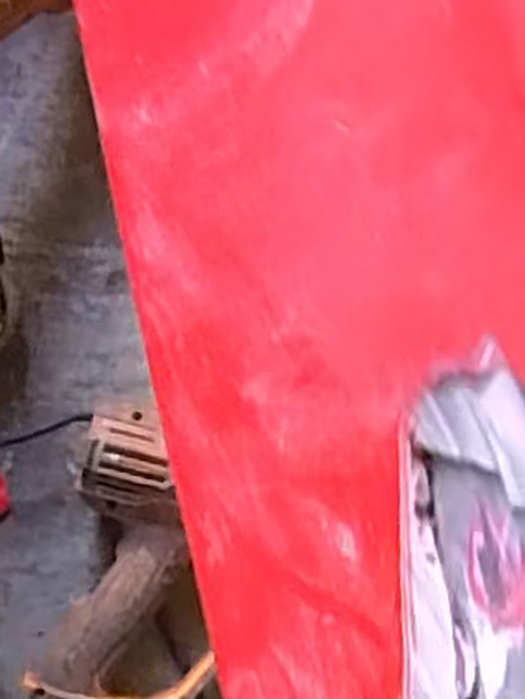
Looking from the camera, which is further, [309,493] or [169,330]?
[169,330]

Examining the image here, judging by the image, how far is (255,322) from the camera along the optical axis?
18.4 centimetres

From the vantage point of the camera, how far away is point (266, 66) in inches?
6.81

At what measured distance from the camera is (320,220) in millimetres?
167

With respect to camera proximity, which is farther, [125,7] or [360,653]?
[125,7]

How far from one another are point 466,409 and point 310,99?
0.179 ft

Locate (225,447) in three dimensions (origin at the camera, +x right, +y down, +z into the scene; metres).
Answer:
(-0.007, 0.018, 0.193)

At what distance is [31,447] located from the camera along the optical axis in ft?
2.288

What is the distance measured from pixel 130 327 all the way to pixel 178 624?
19.7cm

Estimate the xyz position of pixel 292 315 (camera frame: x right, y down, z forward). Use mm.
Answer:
(5, -6, 176)

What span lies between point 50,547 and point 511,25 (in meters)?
0.601

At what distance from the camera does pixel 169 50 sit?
194 millimetres

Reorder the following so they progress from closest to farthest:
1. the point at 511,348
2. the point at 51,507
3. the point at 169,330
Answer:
1. the point at 511,348
2. the point at 169,330
3. the point at 51,507

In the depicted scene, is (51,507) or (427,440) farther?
(51,507)

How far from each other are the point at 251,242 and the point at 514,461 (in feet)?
0.208

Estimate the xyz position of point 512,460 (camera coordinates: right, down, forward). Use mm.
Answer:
(33, 14, 141)

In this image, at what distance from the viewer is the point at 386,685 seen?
0.551ft

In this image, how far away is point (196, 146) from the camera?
0.192m

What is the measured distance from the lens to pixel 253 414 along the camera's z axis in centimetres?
18.7

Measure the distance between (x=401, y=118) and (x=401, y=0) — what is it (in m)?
0.016

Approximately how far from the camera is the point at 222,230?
0.617 ft

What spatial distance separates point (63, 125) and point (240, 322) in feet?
1.948

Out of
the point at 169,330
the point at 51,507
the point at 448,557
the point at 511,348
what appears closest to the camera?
the point at 511,348
